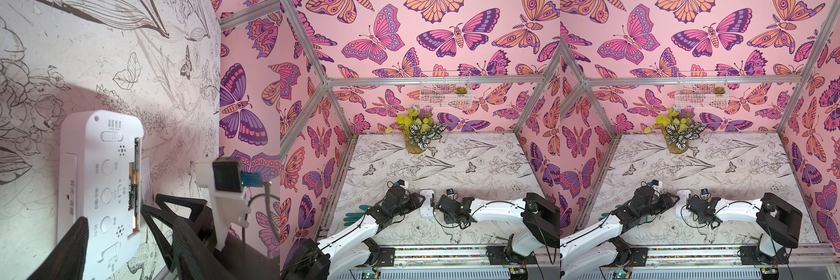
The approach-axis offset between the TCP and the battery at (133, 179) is 6.1 centimetres.
